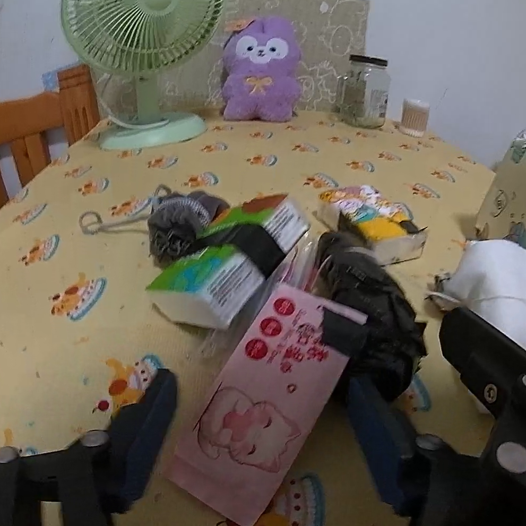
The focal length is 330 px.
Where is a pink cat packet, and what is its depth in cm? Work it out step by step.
Pixel: (266, 412)
Edges: (221, 371), (313, 428)
Apparent span = √((313 - 221)² + (428 - 371)²) = 108 px
Real span ≈ 3.9 cm
Depth = focal length × real span / apparent span = 330 × 3.9 / 108 = 11.9 cm
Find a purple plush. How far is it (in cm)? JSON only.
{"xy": [261, 73], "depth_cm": 46.5}
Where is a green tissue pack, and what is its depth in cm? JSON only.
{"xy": [224, 264], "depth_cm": 13.2}
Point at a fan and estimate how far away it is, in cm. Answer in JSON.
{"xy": [144, 25], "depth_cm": 26.7}
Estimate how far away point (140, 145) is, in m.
0.404
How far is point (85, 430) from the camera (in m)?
0.118
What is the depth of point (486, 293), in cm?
13.1
